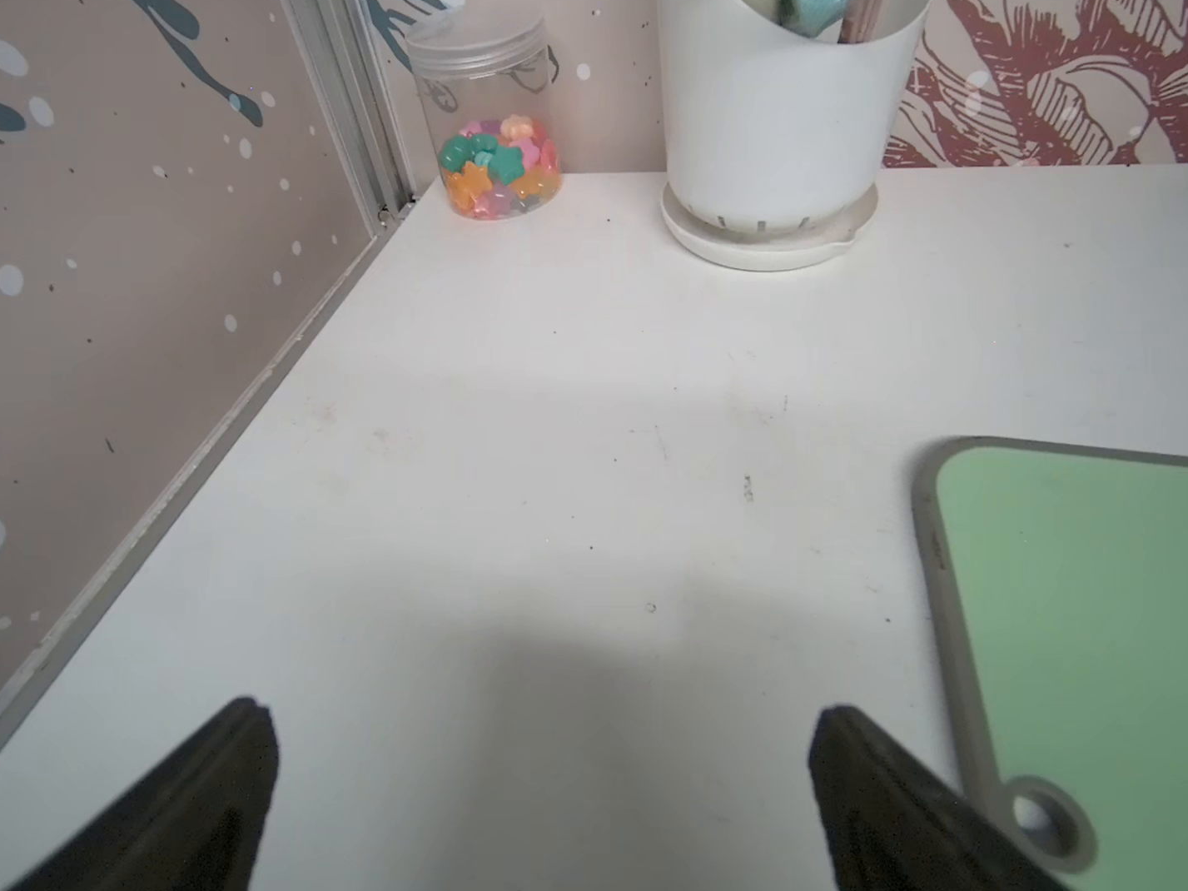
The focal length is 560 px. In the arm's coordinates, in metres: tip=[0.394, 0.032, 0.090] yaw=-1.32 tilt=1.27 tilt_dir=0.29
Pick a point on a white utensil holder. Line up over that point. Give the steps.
White utensil holder: at (786, 92)
Spot straight below the gripper: (588, 839)
Offset right in the image ~ 0.107 m
Offset up in the image ~ 0.239 m
Image right, in the arm's axes = (cos(yaw), sin(yaw)) = (cos(-1.32), sin(-1.32)) = (0.248, -0.969)
Image up, in the arm's axes = (-sin(yaw), cos(yaw)) = (0.969, 0.248)
Move = offset right * image right + offset up * image up = 0.107 * (0.248, -0.969) + 0.239 * (0.969, 0.248) = (0.258, -0.044) m
New position = tip + move = (0.394, 0.032) + (0.258, -0.044) = (0.652, -0.012) m
Distance to move = sqrt(0.258**2 + (-0.044)**2) = 0.262 m
Lined up before moving (within 0.02 m)? 0.262 >= 0.02, so no
